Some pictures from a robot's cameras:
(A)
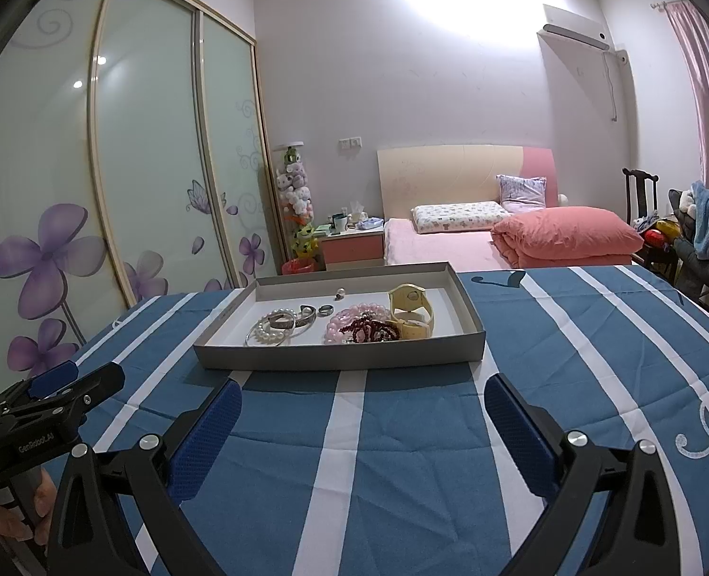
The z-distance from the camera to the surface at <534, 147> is 6.2 ft.
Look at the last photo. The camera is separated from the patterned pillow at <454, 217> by 5.9 ft.
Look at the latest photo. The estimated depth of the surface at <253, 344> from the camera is 1.2 ft.
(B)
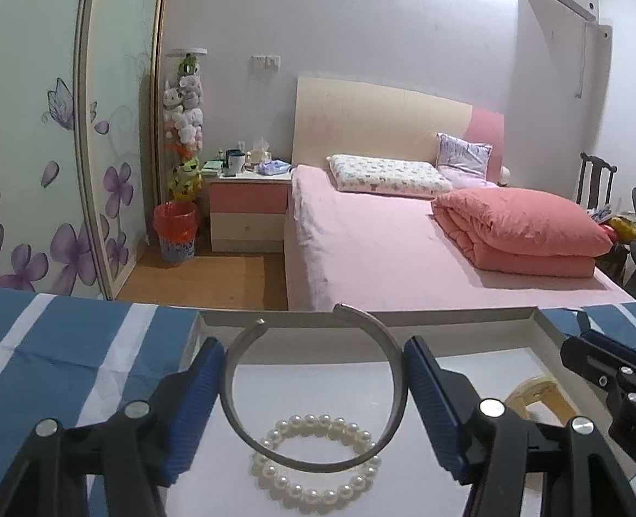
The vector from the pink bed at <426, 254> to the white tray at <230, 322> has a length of 3.4 ft.
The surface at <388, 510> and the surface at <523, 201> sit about 4.2 ft from each other.
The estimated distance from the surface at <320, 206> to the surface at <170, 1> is 5.4 ft.
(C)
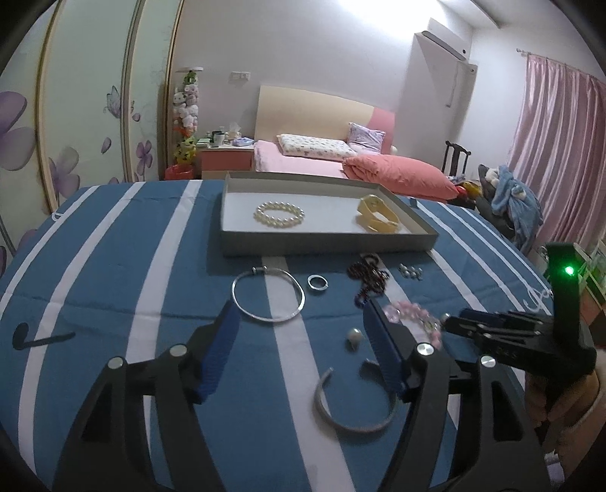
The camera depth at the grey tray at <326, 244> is 0.9 ft.
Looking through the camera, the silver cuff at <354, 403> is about 0.5 ft away.
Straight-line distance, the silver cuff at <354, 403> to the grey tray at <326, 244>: 0.6 ft.
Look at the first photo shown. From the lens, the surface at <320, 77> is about 6.2 ft away.
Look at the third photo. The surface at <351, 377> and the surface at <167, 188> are 1.4 ft apart.
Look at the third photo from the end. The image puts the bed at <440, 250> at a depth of 5.0 ft.
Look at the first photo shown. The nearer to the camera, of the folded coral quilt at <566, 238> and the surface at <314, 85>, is the folded coral quilt at <566, 238>.
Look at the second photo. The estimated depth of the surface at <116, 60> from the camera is 3.9 ft.
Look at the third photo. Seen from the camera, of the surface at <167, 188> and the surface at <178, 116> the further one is the surface at <178, 116>.
